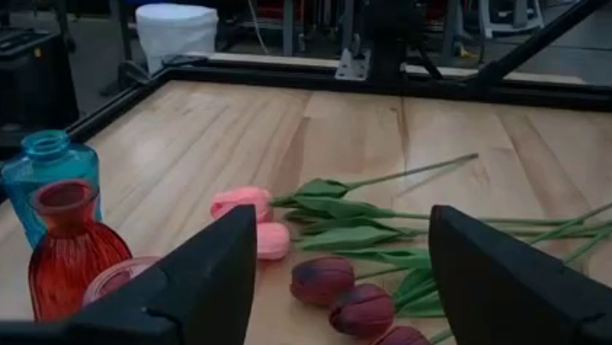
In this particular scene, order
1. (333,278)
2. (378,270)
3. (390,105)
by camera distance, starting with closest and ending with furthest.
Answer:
(333,278) → (378,270) → (390,105)

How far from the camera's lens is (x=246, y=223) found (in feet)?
0.311

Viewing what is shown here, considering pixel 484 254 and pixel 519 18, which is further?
pixel 519 18

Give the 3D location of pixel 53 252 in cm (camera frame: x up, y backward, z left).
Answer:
(-4.7, -27.7, 14.8)

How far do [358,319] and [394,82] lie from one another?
514mm

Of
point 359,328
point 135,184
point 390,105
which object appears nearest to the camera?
point 359,328

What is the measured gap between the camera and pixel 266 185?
50.3cm

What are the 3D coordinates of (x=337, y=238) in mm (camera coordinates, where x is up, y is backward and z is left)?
(-56, -411, -28)

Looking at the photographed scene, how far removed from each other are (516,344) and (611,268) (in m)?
0.394

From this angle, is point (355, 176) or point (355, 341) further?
point (355, 176)

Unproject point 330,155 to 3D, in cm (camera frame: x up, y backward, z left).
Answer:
(2.2, -56.9, -3.0)

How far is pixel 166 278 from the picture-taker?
2.75 inches

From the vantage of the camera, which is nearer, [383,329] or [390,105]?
[383,329]

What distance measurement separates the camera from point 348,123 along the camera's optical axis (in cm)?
65.9

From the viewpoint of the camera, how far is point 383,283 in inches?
14.67

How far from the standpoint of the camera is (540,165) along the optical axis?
0.557 meters

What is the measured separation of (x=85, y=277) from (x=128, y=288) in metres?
0.243

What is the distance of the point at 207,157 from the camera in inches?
21.88

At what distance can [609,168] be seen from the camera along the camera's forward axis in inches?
21.80

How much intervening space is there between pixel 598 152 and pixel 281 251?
17.63 inches

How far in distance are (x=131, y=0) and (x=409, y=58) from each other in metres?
2.852

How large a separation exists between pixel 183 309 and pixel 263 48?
139.78 inches

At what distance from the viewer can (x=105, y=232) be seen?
29.6 centimetres
